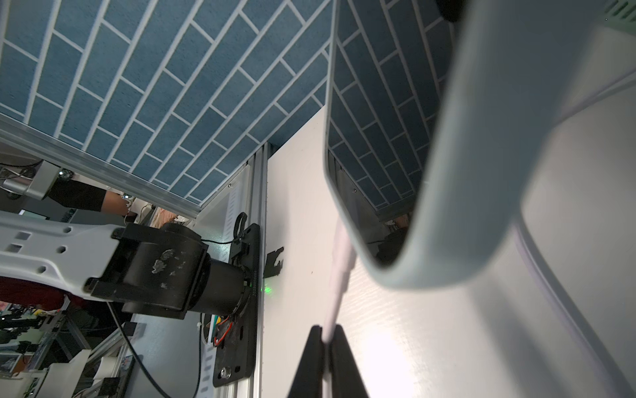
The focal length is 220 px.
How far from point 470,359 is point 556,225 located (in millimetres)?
93

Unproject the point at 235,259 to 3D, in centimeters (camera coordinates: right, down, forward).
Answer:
(-13.0, 7.7, 34.1)

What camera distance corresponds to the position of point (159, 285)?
0.216 metres

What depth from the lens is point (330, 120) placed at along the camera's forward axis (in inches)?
4.20

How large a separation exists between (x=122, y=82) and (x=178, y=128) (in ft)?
0.328

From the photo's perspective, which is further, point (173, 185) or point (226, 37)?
point (173, 185)

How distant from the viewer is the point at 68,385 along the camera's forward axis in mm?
585

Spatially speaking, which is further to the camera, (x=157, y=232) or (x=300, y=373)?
(x=157, y=232)

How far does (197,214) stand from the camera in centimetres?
59.9

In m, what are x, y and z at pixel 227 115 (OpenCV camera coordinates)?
(-0.183, -0.164, 0.439)

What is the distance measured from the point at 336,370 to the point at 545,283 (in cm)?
14.0

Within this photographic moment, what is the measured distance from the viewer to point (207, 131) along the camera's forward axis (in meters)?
0.457

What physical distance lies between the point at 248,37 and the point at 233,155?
22.4cm

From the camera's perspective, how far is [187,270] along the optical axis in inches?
9.37

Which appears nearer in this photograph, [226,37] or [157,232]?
[157,232]

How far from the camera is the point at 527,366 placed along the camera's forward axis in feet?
0.397

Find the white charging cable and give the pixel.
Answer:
[339, 275]

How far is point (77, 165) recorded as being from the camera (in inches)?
17.66
